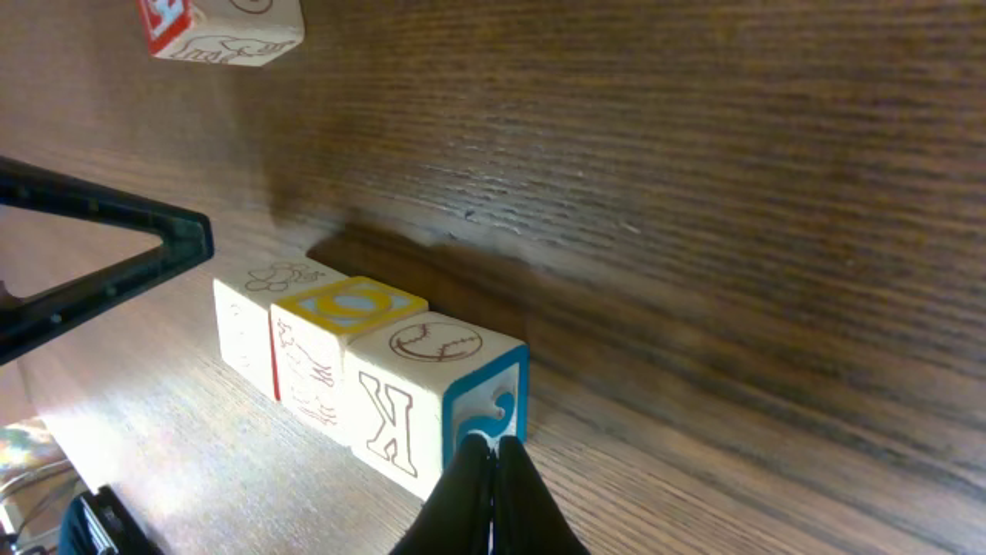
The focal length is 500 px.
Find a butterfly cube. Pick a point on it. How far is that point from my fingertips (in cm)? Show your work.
Where the fingertips would meet: pixel (487, 459), depth: about 9.5 cm
Butterfly cube: pixel (436, 370), depth: about 10.2 cm
Forward = object depth - fingertip depth = 10.2 - 9.5 = 0.7 cm
Right of the fingertips: about -1.0 cm
Down from the fingertips: about -1.6 cm
Distance = sqrt(forward^2 + right^2 + down^2) = sqrt(0.7^2 + (-1.0)^2 + (-1.6)^2) = 2.0 cm
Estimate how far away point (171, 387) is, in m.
0.292
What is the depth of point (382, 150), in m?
0.132
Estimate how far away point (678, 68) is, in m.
0.083
